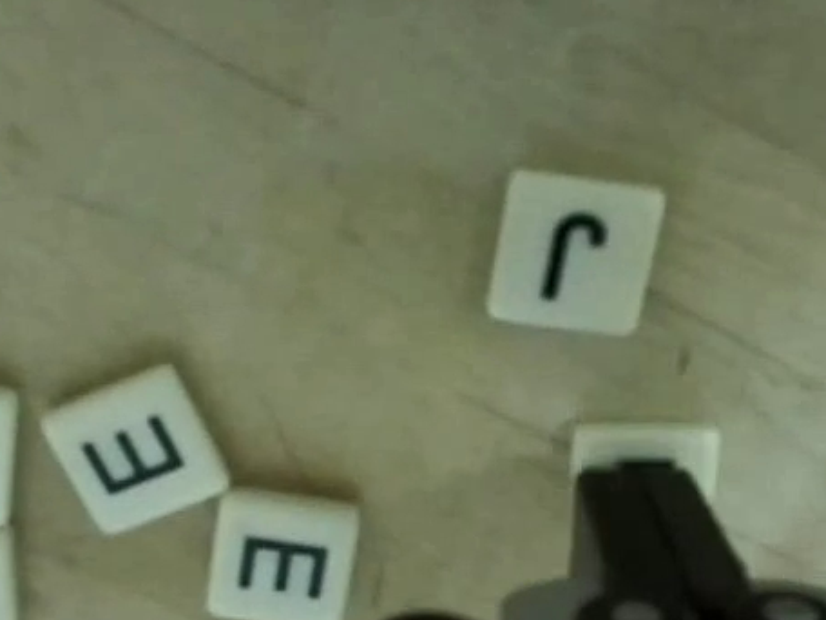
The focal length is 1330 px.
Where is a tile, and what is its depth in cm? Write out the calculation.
Position in the image: (133, 443)
Opposite edges: (73, 483), (200, 420)
Span in pixels = sqrt((200 - 73)^2 + (483 - 420)^2) = 142 px
Actual span: about 1.9 cm
Distance = focal length * actual span / span in pixels = 1330 * 1.9 / 142 = 17.8 cm
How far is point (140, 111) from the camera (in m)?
0.157
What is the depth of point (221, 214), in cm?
16.3
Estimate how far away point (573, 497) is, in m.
0.177
